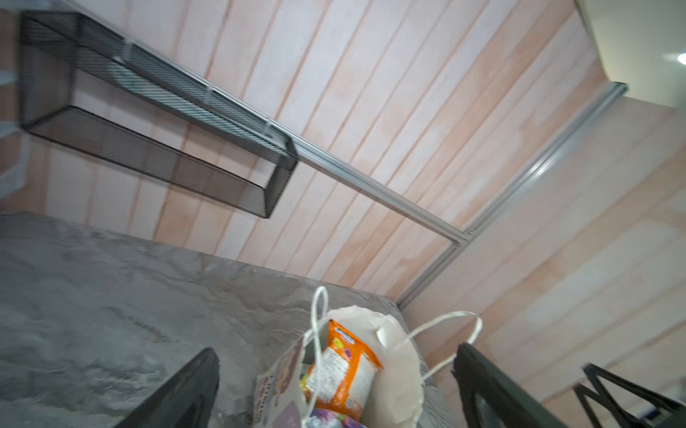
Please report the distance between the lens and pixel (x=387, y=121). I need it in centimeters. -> 58.1
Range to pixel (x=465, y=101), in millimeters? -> 608
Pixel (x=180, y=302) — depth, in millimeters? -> 504
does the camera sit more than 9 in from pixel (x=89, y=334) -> Yes.
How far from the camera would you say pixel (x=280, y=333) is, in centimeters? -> 57.9
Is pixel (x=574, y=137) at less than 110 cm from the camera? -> Yes.
